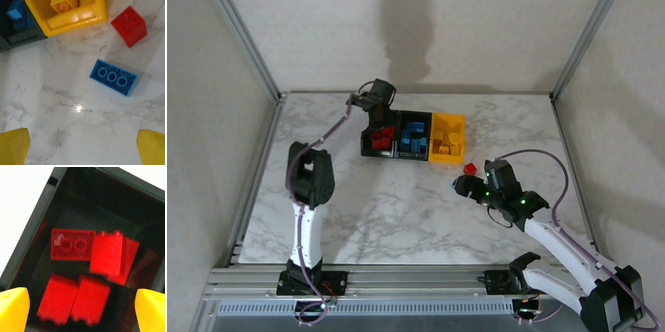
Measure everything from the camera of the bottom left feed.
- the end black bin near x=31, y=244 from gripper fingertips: 6 cm.
